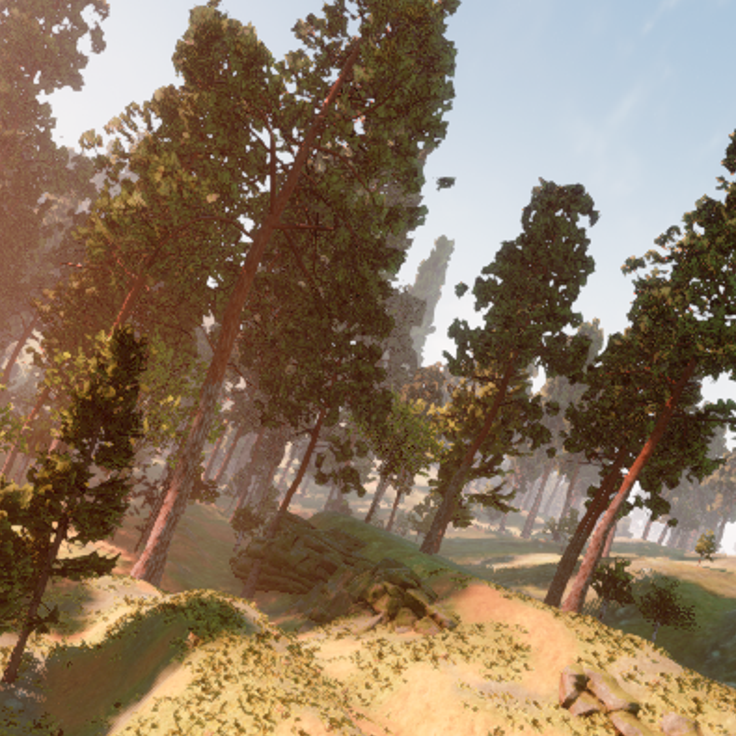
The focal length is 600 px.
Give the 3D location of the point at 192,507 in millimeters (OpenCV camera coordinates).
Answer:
(-21091, 16945, 68965)

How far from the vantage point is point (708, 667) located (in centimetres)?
3791

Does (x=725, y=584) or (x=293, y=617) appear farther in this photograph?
(x=725, y=584)

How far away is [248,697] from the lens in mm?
19980

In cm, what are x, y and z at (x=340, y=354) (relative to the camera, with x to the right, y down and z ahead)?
(-220, -74, 4483)

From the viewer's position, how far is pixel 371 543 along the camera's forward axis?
44183 millimetres

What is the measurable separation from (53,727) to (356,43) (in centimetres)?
4768

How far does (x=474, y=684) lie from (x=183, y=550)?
1315 inches

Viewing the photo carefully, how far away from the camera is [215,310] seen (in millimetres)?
55333

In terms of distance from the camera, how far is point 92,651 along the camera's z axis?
85.3ft

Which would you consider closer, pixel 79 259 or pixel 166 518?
pixel 166 518

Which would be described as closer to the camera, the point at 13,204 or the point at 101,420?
the point at 101,420

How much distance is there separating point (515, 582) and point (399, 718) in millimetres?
34073

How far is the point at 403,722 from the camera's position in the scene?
24075 mm

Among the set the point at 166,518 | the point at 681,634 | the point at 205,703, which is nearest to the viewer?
the point at 205,703

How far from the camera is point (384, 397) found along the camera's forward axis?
46511mm

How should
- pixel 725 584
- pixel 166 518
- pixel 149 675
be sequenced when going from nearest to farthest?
pixel 149 675
pixel 166 518
pixel 725 584

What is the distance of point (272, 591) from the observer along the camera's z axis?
45.8m

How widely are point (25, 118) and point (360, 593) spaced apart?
2550 inches

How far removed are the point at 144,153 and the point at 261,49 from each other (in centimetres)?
1067

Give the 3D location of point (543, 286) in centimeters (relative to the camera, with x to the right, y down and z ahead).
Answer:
(1260, -566, 4502)

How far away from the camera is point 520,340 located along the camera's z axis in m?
42.5

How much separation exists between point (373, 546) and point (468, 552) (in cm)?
3852
